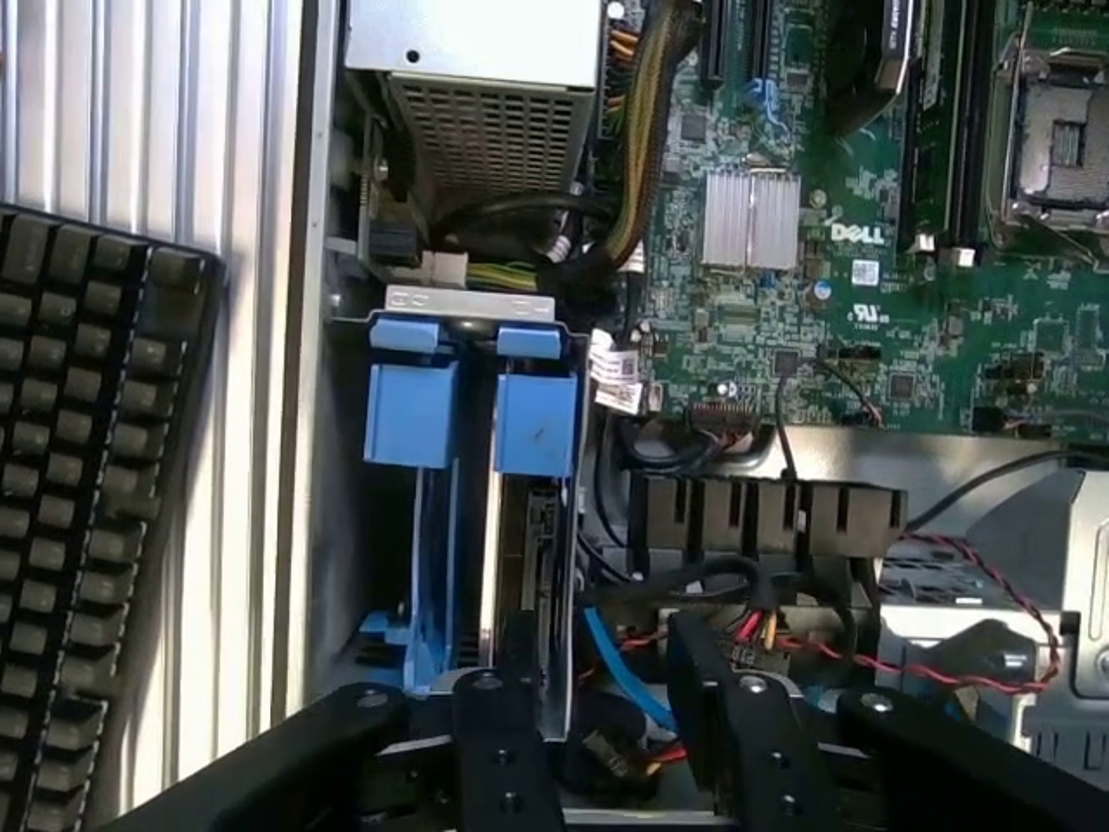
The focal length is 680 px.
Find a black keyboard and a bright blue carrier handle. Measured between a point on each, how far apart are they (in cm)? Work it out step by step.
Black keyboard: pixel (87, 522), depth ≈ 30.1 cm
Bright blue carrier handle: pixel (534, 422), depth ≈ 18.2 cm
Difference in the image plane ≈ 20.8 cm
Depth difference = 30.1 - 18.2 = 11.9 cm
Distance = √(difference in the image plane² + depth difference²) = √(20.8² + 11.9²) = 24.0 cm
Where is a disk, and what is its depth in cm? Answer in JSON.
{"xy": [524, 555], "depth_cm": 19.0}
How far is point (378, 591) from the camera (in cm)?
24.0
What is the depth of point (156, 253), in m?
0.30
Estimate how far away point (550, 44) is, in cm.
16.9
